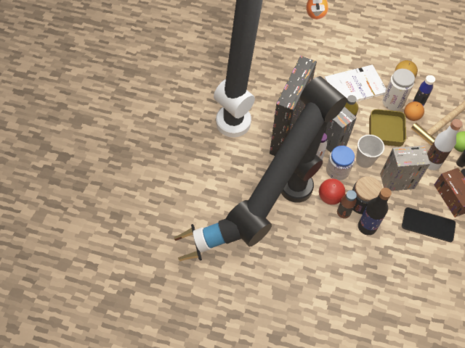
Could you tell me how far apart the phone seen at (429, 225) and the box seen at (290, 102) really are? In meters, please. Reply in plain English. The box seen at (290, 102) lies at a distance from the phone seen at (429, 225) of about 0.58 meters.
I need the actual distance from the tray seen at (388, 127) to pixel (350, 298), not the on-screen one. In meters, please. Reply in plain English. The distance separating the tray seen at (388, 127) and pixel (350, 298) is roughly 0.63 meters.
what is distance of the tray seen at (388, 127) to the camera
In meters, please. Reply in plain English. From the viewpoint of this photo, the tray seen at (388, 127) is 1.96 meters away.
What's the camera's distance to the box seen at (290, 102)? In meters, please. Reply in plain English. Measured from the camera, the box seen at (290, 102) is 1.66 meters away.
What depth does the camera see pixel (430, 156) at? In meters, please. Reply in plain English. Measured from the camera, pixel (430, 156) is 1.84 meters away.
